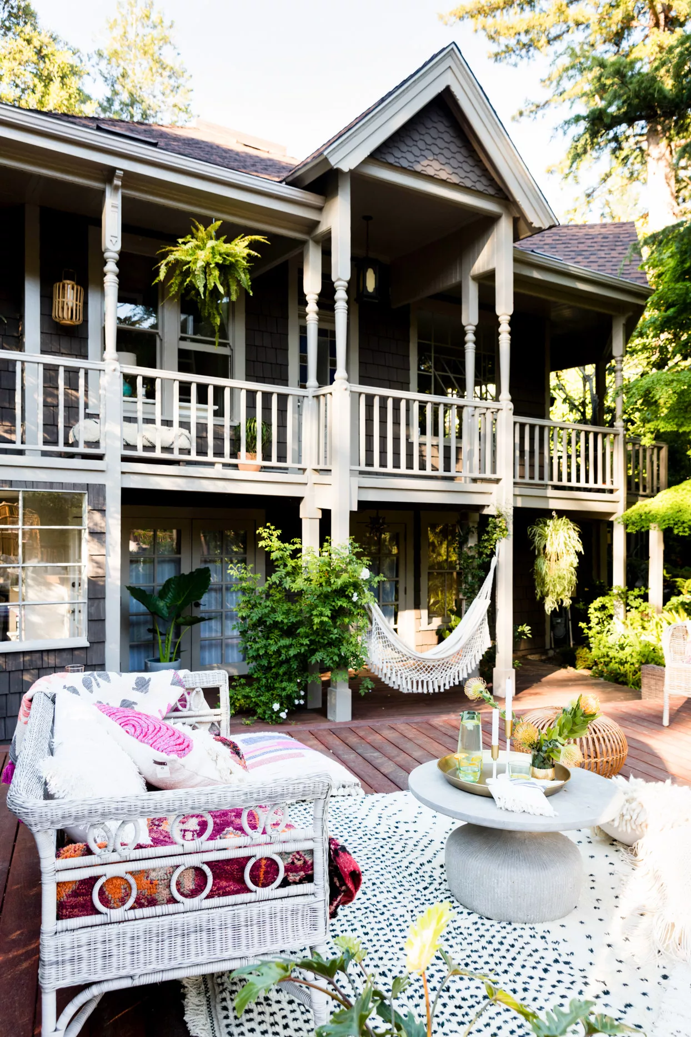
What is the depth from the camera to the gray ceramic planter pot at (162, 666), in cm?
649.6
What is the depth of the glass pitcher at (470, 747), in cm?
312.3
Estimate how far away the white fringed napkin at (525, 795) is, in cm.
282.0
